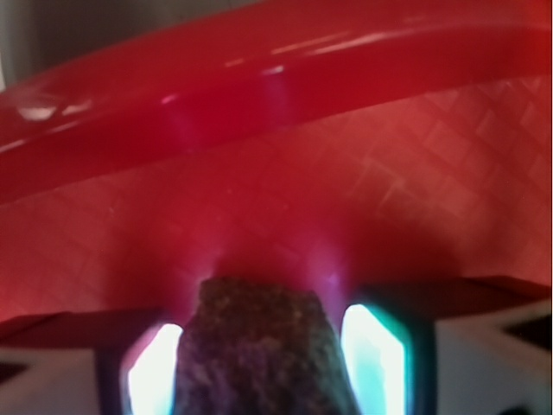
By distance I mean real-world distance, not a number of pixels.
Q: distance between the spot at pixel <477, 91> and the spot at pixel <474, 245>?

3.7 cm.

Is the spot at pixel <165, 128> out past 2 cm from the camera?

Yes.

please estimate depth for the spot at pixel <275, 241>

6.9 cm.

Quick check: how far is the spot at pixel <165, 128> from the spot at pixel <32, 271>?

5.6 cm.

